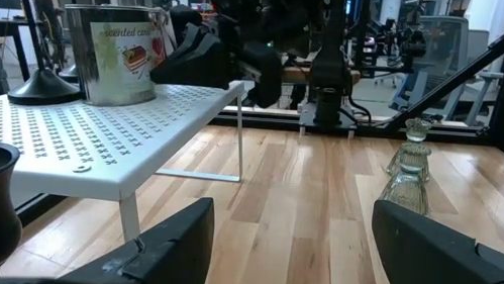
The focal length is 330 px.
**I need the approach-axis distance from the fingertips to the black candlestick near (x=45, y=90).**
25.9 cm

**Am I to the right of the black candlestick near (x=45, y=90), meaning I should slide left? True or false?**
true

